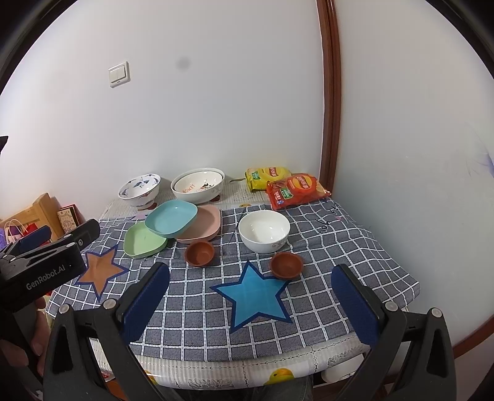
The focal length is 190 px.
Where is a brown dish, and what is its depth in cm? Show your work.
Position in the image: (285, 265)
Endpoints: (269, 265), (303, 265)
Size in the image = 303 − 269 = 34 px
Physical size ≈ 7.2 cm
Depth = focal length × physical size / size in the image = 190 × 7.2 / 34 = 40.2 cm
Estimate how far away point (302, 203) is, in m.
0.591
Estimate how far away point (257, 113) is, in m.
0.651
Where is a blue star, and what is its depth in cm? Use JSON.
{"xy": [254, 295], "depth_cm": 35.7}
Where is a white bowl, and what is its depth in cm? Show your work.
Position in the image: (263, 230)
Endpoints: (239, 231), (289, 231)
Size in the image = 289 − 239 = 50 px
Physical size ≈ 11.9 cm
Depth = focal length × physical size / size in the image = 190 × 11.9 / 50 = 45.2 cm
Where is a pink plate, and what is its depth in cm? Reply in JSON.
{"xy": [204, 227], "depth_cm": 53.6}
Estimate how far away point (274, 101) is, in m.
0.632
